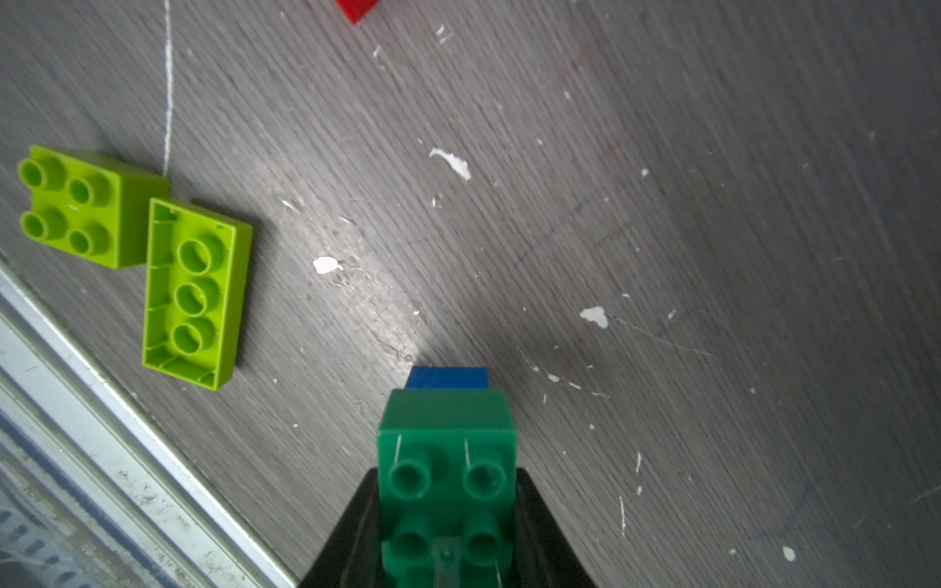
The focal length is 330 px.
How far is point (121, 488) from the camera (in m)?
0.167
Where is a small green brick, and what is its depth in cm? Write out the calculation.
Position in the image: (197, 243)
Opposite edges: (180, 378), (202, 208)
Size in pixels = √((202 − 180)² + (378 − 208)²) = 171 px
True size ≈ 6.6 cm
Distance from the camera = focal length × true size ÷ size in pixels = 330 × 6.6 ÷ 171 = 12.7 cm
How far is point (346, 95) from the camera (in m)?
0.113
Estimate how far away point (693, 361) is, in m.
0.126
